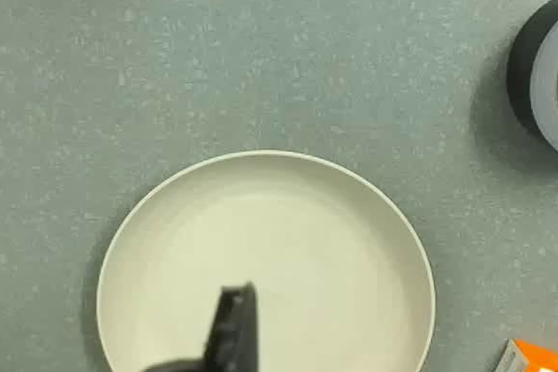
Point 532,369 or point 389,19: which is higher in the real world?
Point 532,369

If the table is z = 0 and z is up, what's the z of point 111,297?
Approx. 2.6cm

